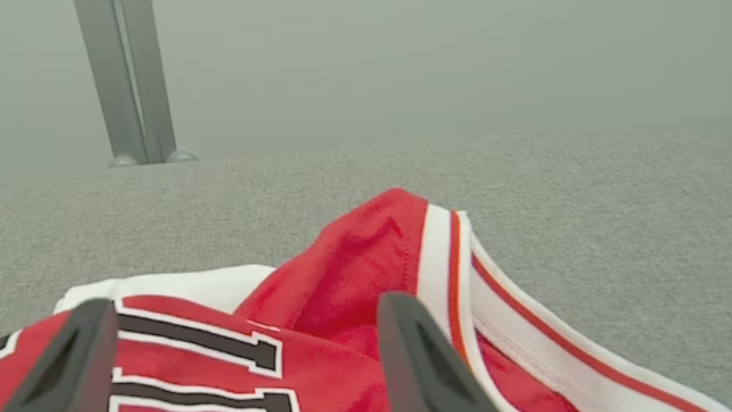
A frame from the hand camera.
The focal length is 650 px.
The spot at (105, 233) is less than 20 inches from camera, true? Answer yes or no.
yes

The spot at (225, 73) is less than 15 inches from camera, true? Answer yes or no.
no

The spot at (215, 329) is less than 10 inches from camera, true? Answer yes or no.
yes

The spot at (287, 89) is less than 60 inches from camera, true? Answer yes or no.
yes

